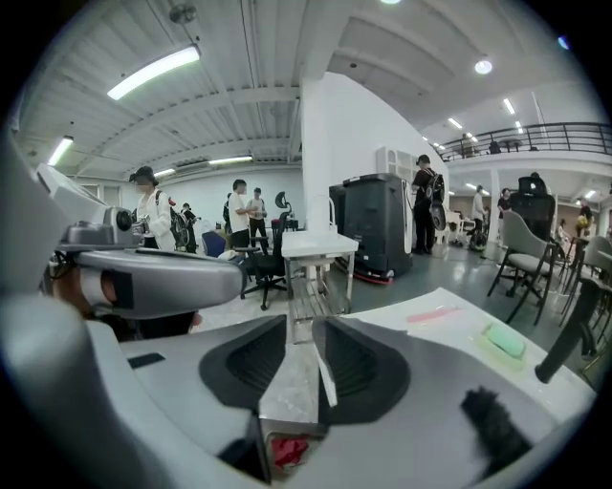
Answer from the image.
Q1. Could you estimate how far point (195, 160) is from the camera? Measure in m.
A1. 3.170

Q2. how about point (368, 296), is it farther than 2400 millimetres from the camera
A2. No.

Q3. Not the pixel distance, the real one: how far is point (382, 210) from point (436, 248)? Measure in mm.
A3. 2197

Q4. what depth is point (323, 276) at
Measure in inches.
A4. 63.0

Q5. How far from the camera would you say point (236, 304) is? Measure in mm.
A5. 1485

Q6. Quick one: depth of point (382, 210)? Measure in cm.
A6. 114.5

